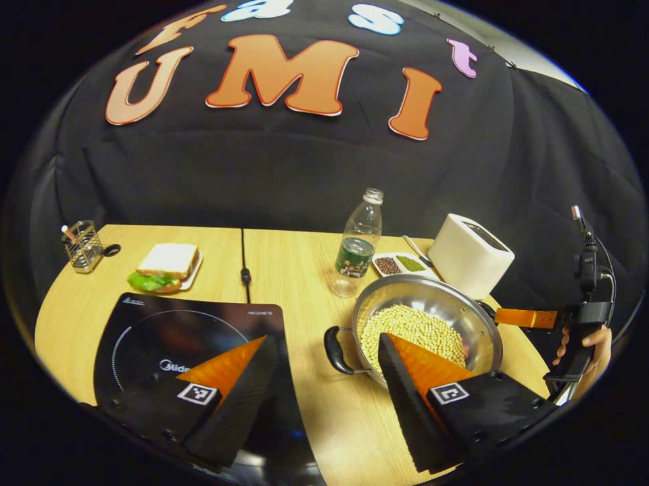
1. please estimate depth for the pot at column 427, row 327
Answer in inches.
13in
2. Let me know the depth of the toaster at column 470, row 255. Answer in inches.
15in
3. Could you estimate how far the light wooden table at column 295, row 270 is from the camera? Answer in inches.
18in
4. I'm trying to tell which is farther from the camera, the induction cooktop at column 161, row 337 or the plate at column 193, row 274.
the plate
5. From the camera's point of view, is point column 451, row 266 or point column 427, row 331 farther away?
point column 451, row 266
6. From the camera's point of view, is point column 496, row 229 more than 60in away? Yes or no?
no
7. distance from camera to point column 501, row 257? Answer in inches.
13in
